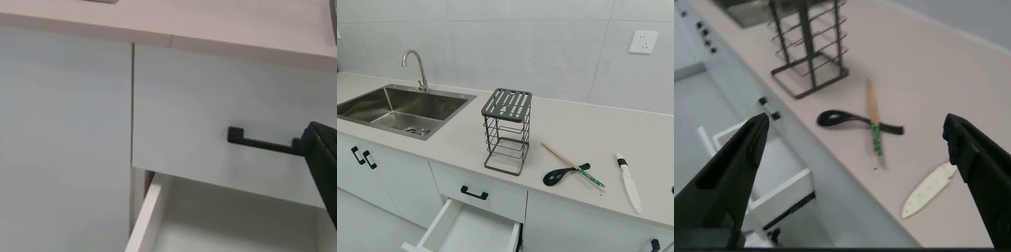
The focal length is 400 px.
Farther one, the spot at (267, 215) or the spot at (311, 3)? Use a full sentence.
As for the spot at (267, 215) and the spot at (311, 3), the farther away is the spot at (267, 215).

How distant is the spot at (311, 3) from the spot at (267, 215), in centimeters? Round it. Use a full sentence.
Taking depth into account, the spot at (267, 215) and the spot at (311, 3) are 39 cm apart.

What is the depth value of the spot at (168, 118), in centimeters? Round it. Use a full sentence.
In this image, the depth of the spot at (168, 118) is roughly 56 cm.

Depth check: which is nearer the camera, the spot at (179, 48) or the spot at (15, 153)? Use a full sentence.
Weighing the spot at (179, 48) against the spot at (15, 153) for camera distance, the nearer is the spot at (179, 48).

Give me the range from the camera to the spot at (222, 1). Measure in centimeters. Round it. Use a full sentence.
The estimated depth of the spot at (222, 1) from the camera is 57 cm.

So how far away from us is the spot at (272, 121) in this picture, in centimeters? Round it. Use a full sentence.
The spot at (272, 121) sits 53 cm from the camera.

